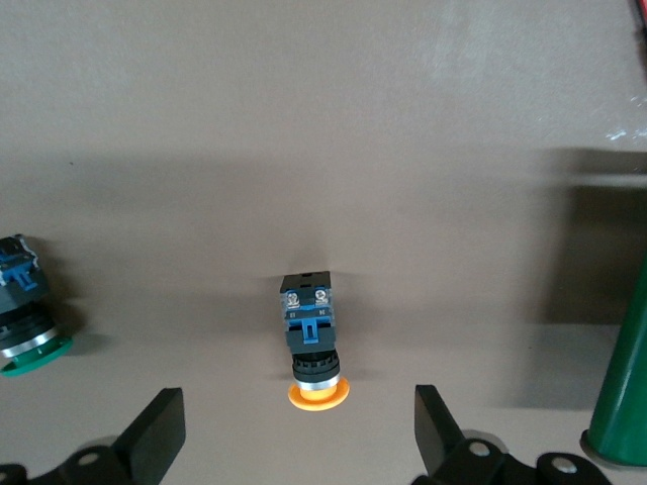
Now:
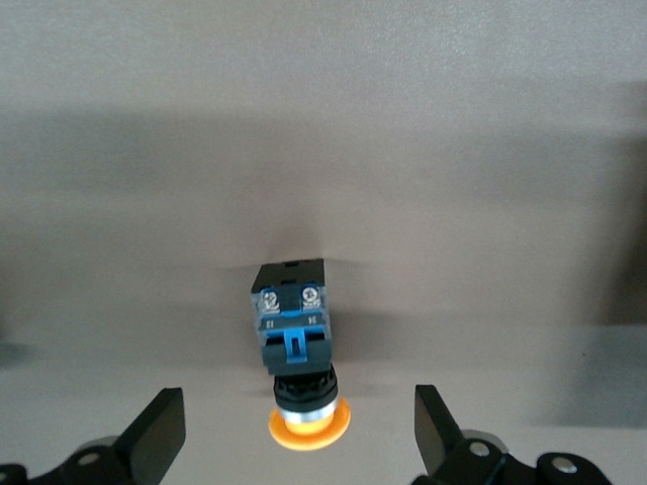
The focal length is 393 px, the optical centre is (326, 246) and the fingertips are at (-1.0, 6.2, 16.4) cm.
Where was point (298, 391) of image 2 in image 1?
[311, 366]
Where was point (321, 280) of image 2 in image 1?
[329, 284]
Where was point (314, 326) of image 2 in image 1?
[323, 317]
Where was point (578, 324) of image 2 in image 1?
[525, 323]
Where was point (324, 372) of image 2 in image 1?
[330, 351]
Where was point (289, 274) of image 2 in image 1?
[306, 281]
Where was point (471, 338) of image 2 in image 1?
[442, 333]
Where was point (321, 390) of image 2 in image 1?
[328, 366]
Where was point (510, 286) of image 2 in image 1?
[469, 292]
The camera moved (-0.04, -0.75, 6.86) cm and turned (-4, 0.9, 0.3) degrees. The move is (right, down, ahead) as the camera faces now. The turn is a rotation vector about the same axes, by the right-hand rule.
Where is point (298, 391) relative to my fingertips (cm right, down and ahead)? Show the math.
In image 1: (311, 366)
Lens distortion: small
With the camera's turn undone = (311, 366) rotated by (4, -0.9, -0.3) degrees = (306, 337)
Shift in y = 337 - 391 = -54 px
Pixels from centre = 337 - 246 = 91 px
Depth = (focal length * move down - pixels from centre * move ahead) / shift = (393 * (-0.75) - 91 * 6.86) / (-54) = (-294.75 - 624.26) / (-54) = -919.01 / (-54) = 17.0 cm
Right of the camera = (x - centre x) * depth / focal length = (298 - 326) * 17.0 / 393 = -1.2 cm
Down from the camera = (y - centre y) * depth / focal length = (391 - 246) * 17.0 / 393 = 6.3 cm
Offset = (right, down, depth) - fingertips = (-1.2, 6.3, 17.0) - (-1.0, 6.2, 16.4) = (-0.2, 0.1, 0.6) cm
Would closing now pinch that exact spot? maybe
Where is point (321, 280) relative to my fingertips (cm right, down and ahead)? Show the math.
In image 1: (329, 284)
Lens distortion: small
With the camera's turn undone = (329, 284) rotated by (4, -0.9, -0.3) degrees = (323, 256)
Shift in y = 256 - 280 = -24 px
Pixels from centre = 256 - 246 = 10 px
Depth = (focal length * move down - pixels from centre * move ahead) / shift = (393 * (-0.75) - 10 * 6.86) / (-24) = (-294.75 - 68.6) / (-24) = -363.35 / (-24) = 15.1 cm
Right of the camera = (x - centre x) * depth / focal length = (321 - 326) * 15.1 / 393 = -0.2 cm
Down from the camera = (y - centre y) * depth / focal length = (280 - 246) * 15.1 / 393 = 1.3 cm
Offset = (right, down, depth) - fingertips = (-0.2, 1.3, 15.1) - (-1.0, 6.2, 16.4) = (0.8, -4.9, -1.3) cm
Would closing now pinch that exact spot? no
